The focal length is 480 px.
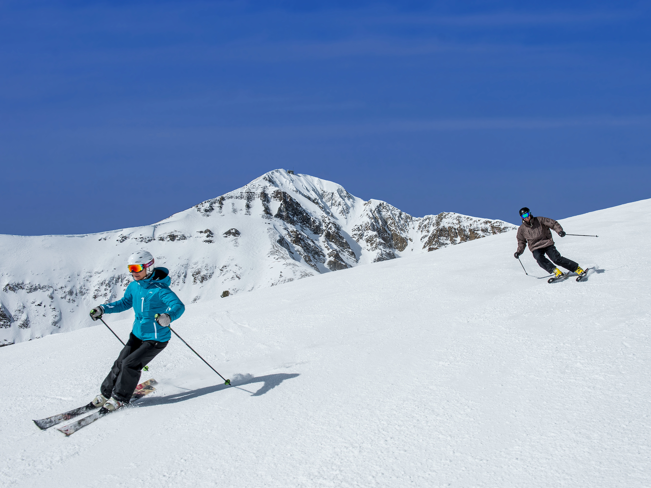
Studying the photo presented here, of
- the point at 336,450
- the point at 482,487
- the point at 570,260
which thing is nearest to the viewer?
the point at 482,487

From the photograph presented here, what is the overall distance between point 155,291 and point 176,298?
47 centimetres

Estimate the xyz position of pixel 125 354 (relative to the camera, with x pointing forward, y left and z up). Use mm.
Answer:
(6321, 2596, -1442)

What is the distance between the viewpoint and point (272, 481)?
4.20m

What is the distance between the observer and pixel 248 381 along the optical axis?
21.9 ft

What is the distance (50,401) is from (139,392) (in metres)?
1.16

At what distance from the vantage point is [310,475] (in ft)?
13.9

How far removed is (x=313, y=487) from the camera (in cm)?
404

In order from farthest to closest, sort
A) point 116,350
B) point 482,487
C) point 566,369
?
point 116,350 > point 566,369 > point 482,487

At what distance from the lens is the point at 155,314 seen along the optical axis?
610cm

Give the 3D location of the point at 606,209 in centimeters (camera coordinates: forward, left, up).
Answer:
(2248, -1341, 166)

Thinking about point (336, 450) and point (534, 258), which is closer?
point (336, 450)

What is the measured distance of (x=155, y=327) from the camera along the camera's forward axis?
20.8 feet

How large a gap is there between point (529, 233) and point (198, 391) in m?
8.18

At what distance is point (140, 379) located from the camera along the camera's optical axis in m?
7.45

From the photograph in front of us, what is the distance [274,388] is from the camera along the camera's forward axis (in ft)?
20.5

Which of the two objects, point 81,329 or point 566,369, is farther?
point 81,329

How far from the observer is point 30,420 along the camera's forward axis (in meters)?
6.04

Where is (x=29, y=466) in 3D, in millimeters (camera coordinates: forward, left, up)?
(4850, 2930, -2212)

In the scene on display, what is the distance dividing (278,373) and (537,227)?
7.28 metres

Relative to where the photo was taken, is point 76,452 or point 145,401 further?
point 145,401

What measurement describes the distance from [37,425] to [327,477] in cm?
367

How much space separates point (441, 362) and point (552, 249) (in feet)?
18.6
